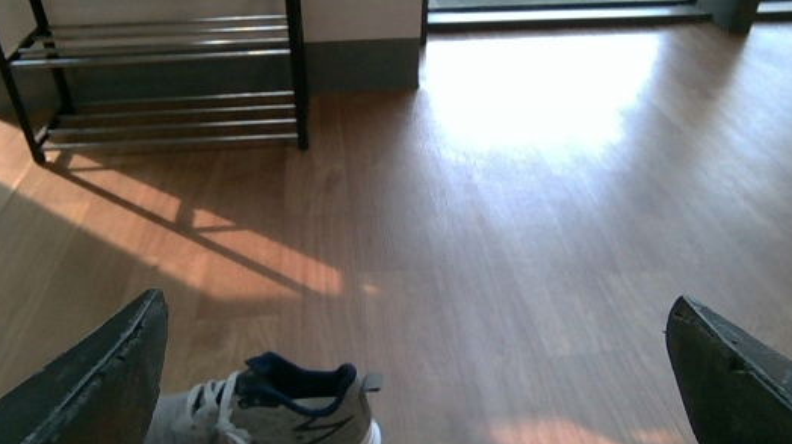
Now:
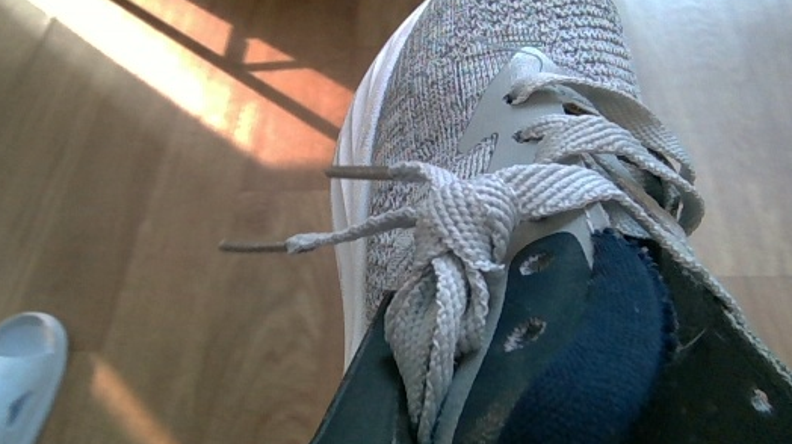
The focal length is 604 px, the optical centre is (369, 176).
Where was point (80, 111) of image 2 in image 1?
[39, 265]
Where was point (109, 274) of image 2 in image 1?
hidden
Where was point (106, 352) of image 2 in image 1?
out of view
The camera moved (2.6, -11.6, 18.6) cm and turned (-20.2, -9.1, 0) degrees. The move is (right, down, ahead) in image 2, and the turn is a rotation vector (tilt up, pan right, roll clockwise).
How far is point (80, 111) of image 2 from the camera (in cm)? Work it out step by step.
Same point in image 1: (39, 265)
Lens distortion: small
Without the rotation = (39, 265) rotated by (20.2, 9.1, 0) degrees = (152, 50)
Disparity in x = 152 − 80 = 72 px
Pixels from centre = 152 − 369 = -217 px
Depth = (focal length × move right − pixels from centre × move ahead) / disparity = (604 × 2.6 − (-217) × 18.6) / 72 = (1570.4 − (-4036.2)) / 72 = 5606.6 / 72 = 77.9 cm
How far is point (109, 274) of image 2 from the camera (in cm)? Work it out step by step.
Same point in image 1: hidden, so can't triangulate
Estimated depth ≈ 63.9 cm
